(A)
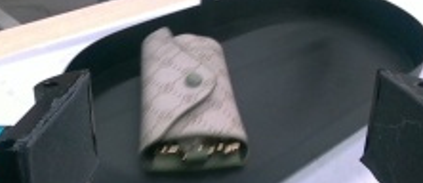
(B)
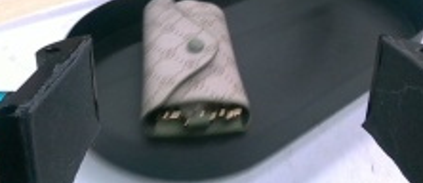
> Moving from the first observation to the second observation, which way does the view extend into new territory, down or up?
Down.
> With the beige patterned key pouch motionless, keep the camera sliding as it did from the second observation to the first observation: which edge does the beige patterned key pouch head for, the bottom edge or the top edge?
The bottom edge.
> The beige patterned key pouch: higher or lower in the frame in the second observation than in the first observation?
Higher.
